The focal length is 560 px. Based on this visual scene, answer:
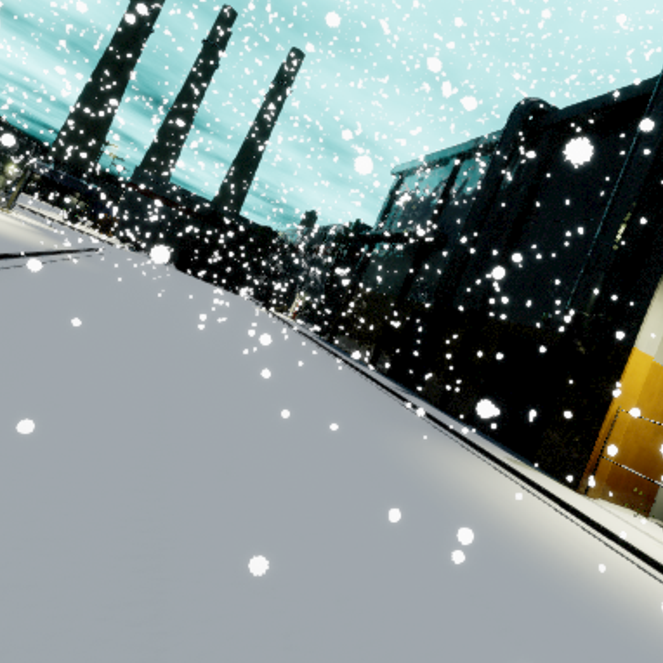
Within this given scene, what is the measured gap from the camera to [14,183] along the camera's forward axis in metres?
41.7

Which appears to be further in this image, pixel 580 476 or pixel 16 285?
pixel 580 476

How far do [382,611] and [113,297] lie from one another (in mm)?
17183

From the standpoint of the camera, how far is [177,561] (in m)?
4.93

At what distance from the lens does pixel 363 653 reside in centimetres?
456

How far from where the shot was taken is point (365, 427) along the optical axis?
14816 millimetres

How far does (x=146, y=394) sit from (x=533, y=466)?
47.7ft

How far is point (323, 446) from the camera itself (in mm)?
10913

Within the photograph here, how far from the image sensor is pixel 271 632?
4.40 metres

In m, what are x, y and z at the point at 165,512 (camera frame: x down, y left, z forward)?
(1.72, 1.54, 5.70)

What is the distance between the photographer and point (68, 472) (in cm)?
578

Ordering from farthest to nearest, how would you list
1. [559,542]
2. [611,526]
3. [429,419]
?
[429,419], [611,526], [559,542]

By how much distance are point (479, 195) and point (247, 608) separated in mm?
25670

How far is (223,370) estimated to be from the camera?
14735 millimetres

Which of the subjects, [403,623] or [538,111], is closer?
[403,623]

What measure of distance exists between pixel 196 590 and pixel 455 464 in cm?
1129

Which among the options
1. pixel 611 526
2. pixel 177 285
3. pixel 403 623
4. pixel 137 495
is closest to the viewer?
pixel 403 623

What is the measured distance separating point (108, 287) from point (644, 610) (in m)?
20.4

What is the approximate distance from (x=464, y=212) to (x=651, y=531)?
21788 mm

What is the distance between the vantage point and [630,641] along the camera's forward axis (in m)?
7.00

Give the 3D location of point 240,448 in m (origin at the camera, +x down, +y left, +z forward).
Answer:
(1.73, 1.29, 8.70)

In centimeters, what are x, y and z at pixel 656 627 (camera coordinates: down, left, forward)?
(442, -489, 794)

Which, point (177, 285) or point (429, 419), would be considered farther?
point (177, 285)
